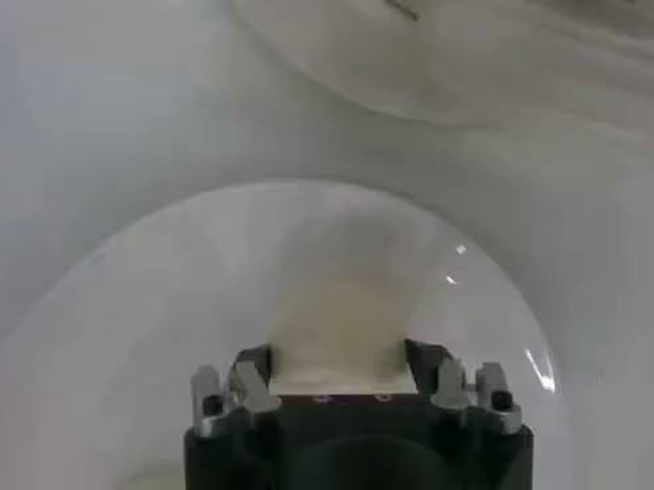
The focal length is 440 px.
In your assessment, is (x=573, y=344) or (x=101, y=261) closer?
(x=101, y=261)

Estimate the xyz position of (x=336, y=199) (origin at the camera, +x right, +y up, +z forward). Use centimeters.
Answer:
(0.4, 2.3, 21.6)

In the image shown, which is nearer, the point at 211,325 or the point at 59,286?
the point at 59,286

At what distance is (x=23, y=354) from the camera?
184 millimetres

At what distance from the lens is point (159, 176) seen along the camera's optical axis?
0.720ft

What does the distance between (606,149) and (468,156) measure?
10.4 centimetres

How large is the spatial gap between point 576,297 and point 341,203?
0.572ft

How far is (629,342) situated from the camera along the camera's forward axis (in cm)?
29.0

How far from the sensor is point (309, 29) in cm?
22.4

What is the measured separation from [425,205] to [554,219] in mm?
90

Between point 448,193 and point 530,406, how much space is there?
13.1 cm

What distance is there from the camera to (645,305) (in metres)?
0.294

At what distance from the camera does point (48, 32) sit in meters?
0.208

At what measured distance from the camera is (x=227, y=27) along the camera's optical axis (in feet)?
0.753

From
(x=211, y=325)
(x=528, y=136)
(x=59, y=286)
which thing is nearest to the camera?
(x=59, y=286)

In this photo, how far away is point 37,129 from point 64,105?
17mm

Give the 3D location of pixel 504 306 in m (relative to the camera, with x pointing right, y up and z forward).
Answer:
(0.097, -0.034, 0.240)

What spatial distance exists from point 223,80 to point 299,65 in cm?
4.1

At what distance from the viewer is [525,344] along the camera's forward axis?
0.242 m

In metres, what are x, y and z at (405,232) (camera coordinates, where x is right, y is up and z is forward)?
(0.041, 0.007, 0.228)

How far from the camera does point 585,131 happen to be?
0.285 metres

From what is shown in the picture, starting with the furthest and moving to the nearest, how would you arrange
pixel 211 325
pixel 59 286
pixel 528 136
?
pixel 528 136 > pixel 211 325 > pixel 59 286

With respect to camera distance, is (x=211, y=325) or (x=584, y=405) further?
(x=584, y=405)
